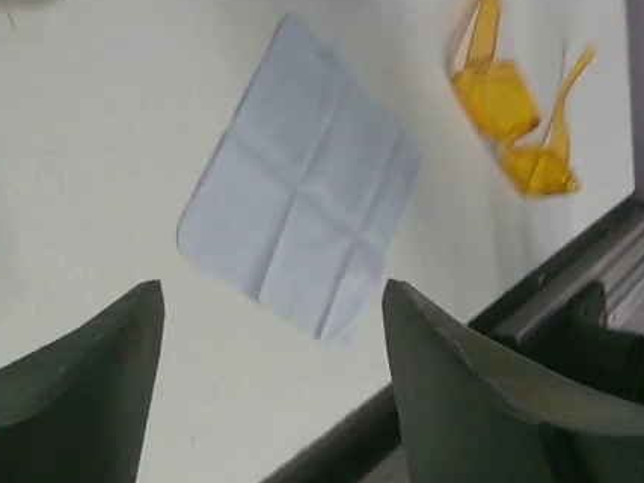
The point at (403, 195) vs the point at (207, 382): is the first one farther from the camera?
yes
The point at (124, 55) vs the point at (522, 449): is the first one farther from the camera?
yes
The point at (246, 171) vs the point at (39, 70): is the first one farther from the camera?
yes
